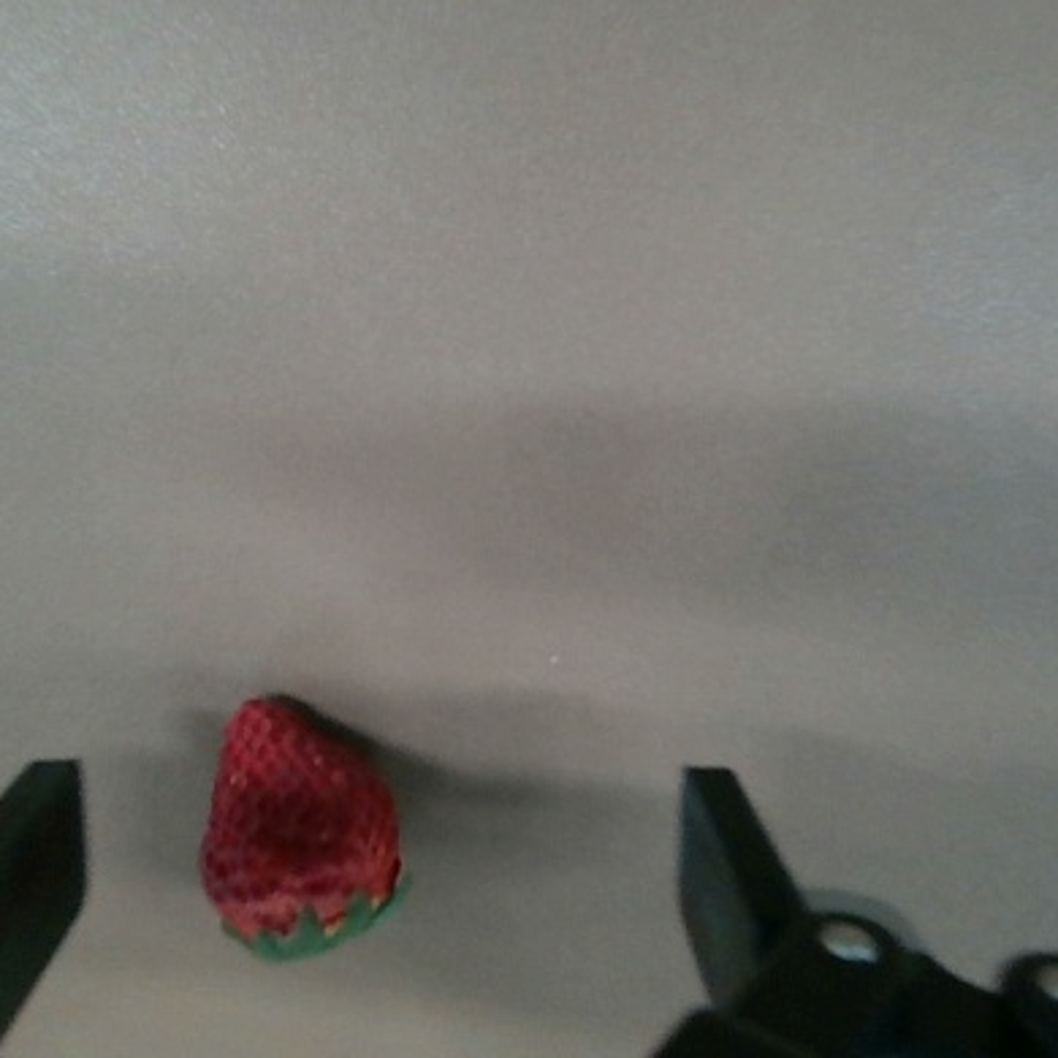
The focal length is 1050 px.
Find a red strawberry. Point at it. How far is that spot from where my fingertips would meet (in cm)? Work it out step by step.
Where the fingertips would meet: at (393, 793), depth ~ 16.4 cm
Red strawberry: at (302, 842), depth ~ 15.8 cm
Ahead = object depth - fingertip depth = 15.8 - 16.4 = -0.6 cm
Right of the fingertips ~ -1.3 cm
Down from the fingertips ~ 0.5 cm
Total distance = sqrt(ahead**2 + right**2 + down**2) = sqrt((-0.6)**2 + (-1.3)**2 + 0.5**2) = 1.5 cm
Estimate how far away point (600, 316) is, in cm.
16.8
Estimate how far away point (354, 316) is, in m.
0.17
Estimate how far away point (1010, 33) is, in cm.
16.1
